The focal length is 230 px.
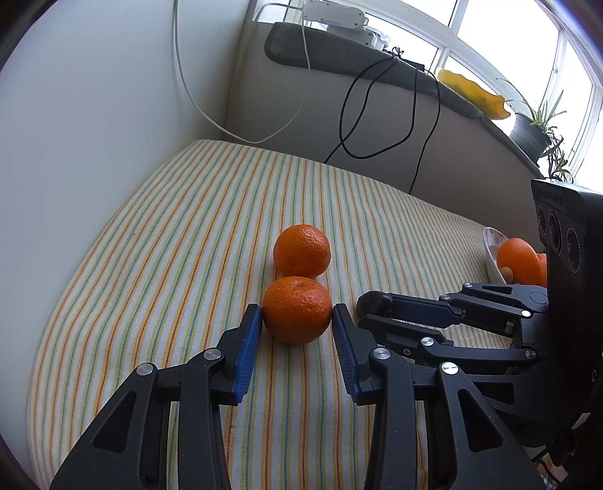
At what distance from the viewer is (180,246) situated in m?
0.151

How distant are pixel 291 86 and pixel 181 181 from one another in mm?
268

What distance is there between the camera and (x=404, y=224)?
241mm

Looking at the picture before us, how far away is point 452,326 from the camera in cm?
16.3

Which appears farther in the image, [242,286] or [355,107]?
[355,107]

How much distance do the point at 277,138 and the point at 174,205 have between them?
286 mm

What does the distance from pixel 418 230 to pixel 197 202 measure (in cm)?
23.7

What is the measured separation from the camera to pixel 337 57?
0.923 ft

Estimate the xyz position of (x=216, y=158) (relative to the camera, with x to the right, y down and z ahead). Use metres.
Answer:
(-0.092, -0.104, 0.237)

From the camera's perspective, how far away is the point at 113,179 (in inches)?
5.47

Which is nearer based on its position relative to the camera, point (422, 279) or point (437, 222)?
point (422, 279)

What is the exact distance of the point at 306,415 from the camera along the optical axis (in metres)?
0.098

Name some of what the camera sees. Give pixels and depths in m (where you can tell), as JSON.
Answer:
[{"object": "striped cloth", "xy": [150, 264], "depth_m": 0.135}, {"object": "white bowl", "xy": [492, 252]}, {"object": "yellow dish", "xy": [475, 94]}]

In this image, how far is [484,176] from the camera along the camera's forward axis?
1.304 feet

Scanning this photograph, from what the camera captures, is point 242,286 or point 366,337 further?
point 242,286

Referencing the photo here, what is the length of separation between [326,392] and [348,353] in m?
0.046

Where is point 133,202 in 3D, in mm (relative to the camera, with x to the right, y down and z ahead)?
(-145, -42, 166)

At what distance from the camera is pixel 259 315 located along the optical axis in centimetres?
11.5
